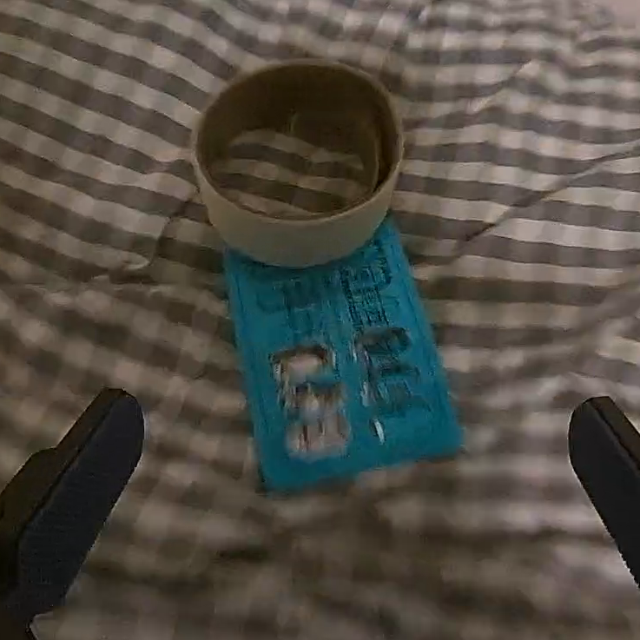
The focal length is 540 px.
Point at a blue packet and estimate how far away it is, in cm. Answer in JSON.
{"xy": [346, 392], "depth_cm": 17.4}
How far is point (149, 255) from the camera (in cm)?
19.2
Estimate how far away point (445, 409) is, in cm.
17.2
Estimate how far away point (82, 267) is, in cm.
18.6
